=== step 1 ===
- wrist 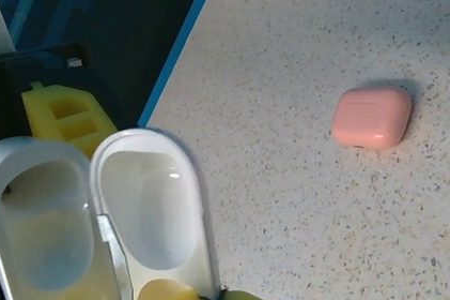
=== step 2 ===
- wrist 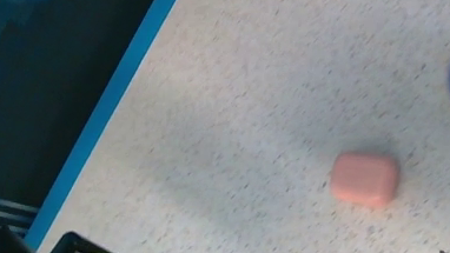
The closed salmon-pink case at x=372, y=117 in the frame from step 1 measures 55mm across.
